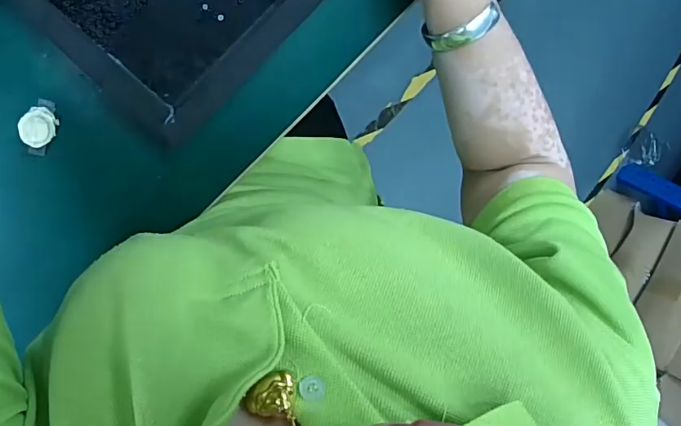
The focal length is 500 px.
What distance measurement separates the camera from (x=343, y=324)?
0.229 meters

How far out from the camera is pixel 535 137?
0.349m

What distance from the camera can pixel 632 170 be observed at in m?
1.755

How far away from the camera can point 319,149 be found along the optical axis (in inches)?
19.08

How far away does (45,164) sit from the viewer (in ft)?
0.994

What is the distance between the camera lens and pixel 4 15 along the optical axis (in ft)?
0.803

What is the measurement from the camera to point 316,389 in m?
0.215

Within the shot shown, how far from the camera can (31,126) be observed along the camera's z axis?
0.277 metres

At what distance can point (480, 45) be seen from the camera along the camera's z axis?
0.325 meters
